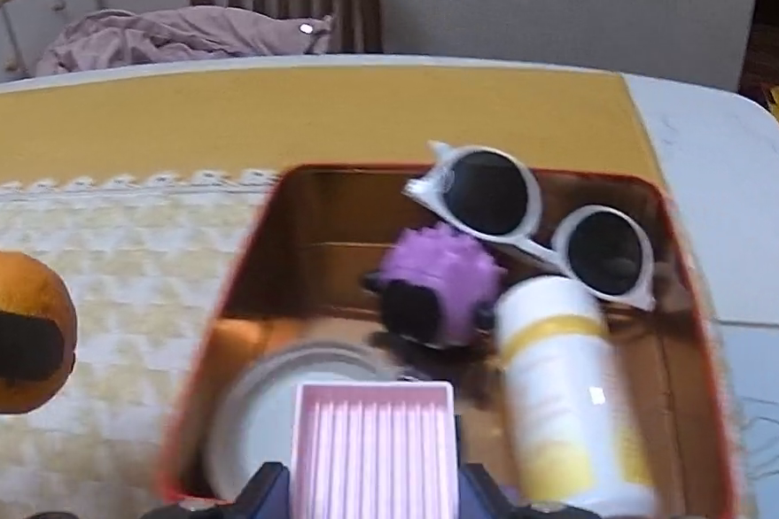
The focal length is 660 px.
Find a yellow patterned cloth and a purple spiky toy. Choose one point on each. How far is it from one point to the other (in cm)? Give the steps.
Yellow patterned cloth: pixel (54, 216), depth ≈ 41.5 cm
Purple spiky toy: pixel (443, 286), depth ≈ 26.8 cm
Offset across the image ≈ 25.7 cm
Depth offset = 41.5 − 26.8 = 14.7 cm
Straight-line distance = √(offset across the image² + depth offset²) = √(25.7² + 14.7²) = 29.6 cm
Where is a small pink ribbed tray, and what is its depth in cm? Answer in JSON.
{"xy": [373, 463], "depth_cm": 15.6}
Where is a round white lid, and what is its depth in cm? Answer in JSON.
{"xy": [257, 419], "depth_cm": 24.5}
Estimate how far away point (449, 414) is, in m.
0.163
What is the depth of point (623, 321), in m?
0.304
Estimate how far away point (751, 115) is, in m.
0.451
